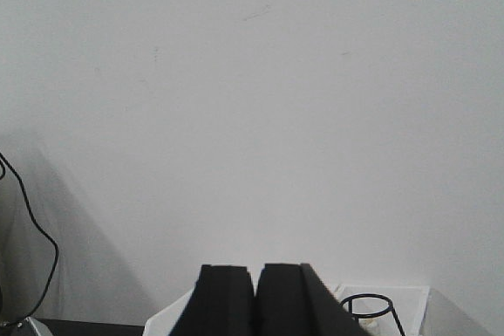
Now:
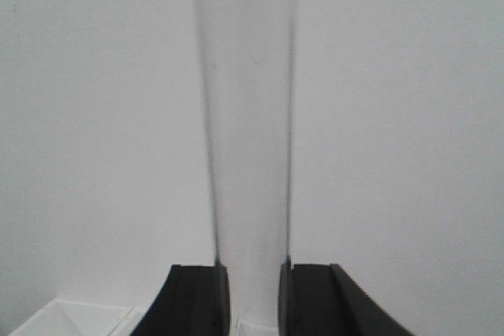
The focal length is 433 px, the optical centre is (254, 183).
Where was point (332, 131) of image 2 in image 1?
[413, 94]
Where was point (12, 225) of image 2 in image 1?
[164, 221]
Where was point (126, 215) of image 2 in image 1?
[249, 198]
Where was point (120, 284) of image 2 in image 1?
[249, 260]
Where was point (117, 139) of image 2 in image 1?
[237, 137]
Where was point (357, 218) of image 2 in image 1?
[449, 168]
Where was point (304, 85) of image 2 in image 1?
[383, 62]
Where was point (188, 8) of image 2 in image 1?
[282, 24]
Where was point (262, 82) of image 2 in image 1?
[346, 68]
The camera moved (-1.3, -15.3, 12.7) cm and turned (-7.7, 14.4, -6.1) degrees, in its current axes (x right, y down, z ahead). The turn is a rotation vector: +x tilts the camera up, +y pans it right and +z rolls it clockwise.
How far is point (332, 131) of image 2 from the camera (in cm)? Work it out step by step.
Same point in image 1: (413, 94)
Lens distortion: small
With the camera's turn undone = (413, 94) rotated by (7.7, -14.4, 6.1) degrees = (312, 50)
Disparity in y = 50 - 131 = -81 px
Pixels from centre = 50 - 183 = -133 px
Depth = (focal length · move down - pixels from centre · move ahead) / disparity = (433 · (-15.3) - (-133) · 12.7) / (-81) = (-6624.9 - (-1689.1)) / (-81) = -4935.8 / (-81) = 60.9 cm
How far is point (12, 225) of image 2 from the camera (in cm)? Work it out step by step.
Same point in image 1: (164, 221)
Lens distortion: small
With the camera's turn undone = (164, 221) rotated by (7.7, -14.4, 6.1) degrees = (41, 146)
Disparity in y = 146 - 225 = -79 px
Pixels from centre = 146 - 183 = -37 px
Depth = (focal length · move down - pixels from centre · move ahead) / disparity = (433 · (-15.3) - (-37) · 12.7) / (-79) = (-6624.9 - (-469.9)) / (-79) = -6155 / (-79) = 77.9 cm
